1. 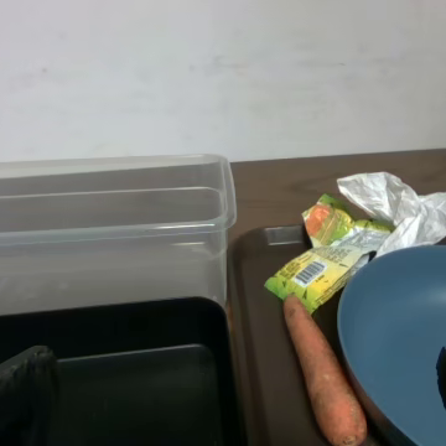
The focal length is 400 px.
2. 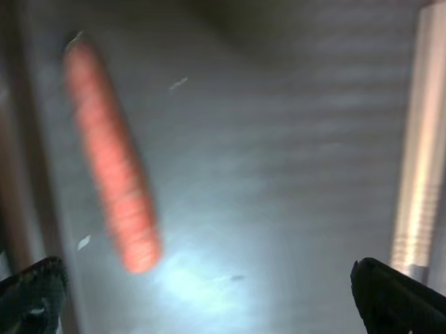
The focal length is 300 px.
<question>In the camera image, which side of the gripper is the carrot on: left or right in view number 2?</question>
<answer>Left.</answer>
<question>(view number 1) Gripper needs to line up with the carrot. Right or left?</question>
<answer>Right.</answer>
